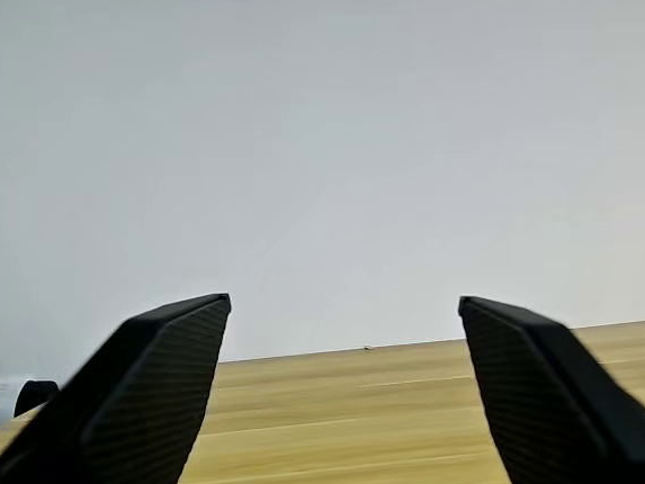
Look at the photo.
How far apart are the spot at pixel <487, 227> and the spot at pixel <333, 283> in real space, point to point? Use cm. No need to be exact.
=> around 37 cm
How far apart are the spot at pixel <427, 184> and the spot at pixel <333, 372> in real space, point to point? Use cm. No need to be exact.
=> around 44 cm
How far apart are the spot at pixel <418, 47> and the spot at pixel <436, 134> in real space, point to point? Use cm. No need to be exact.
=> around 16 cm
